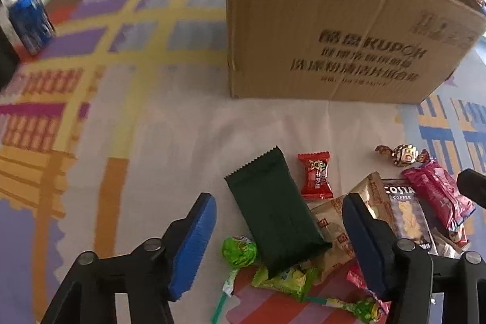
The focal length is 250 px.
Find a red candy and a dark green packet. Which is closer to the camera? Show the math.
Red candy: pixel (316, 187), depth ≈ 19.4 cm
Dark green packet: pixel (283, 227), depth ≈ 16.3 cm
Compare the depths: 16.3 < 19.4
Answer: dark green packet
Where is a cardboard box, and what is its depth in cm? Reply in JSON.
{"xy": [336, 12], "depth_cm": 14.8}
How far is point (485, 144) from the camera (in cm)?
26.4
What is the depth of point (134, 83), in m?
0.229
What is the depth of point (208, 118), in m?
0.222
